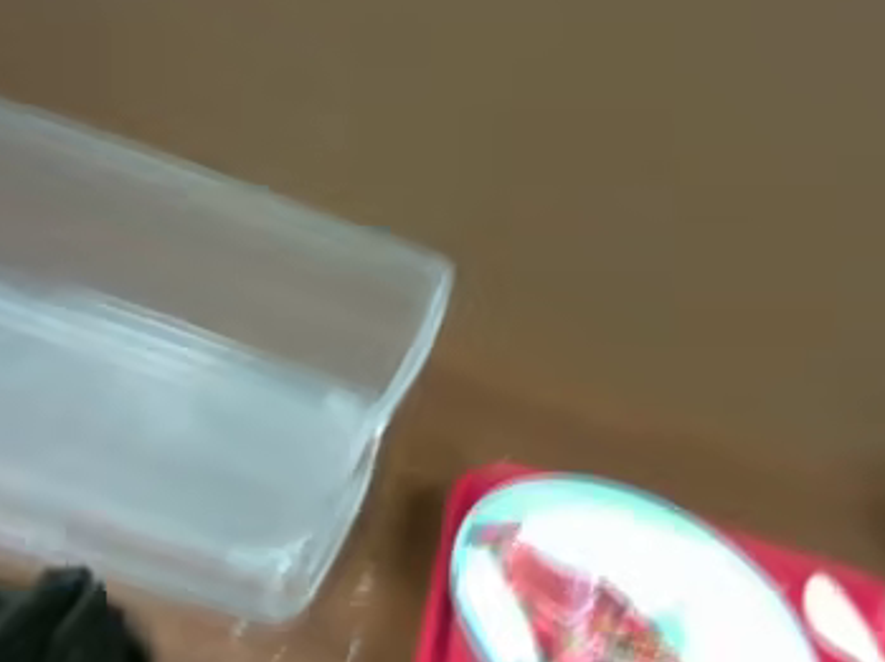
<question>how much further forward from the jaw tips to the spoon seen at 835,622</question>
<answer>26.5 cm.</answer>
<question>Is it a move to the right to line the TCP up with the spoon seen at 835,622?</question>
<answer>Yes.</answer>
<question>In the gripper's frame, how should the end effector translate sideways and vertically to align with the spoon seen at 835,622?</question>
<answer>Right: 17.8 cm / down: 28.0 cm.</answer>
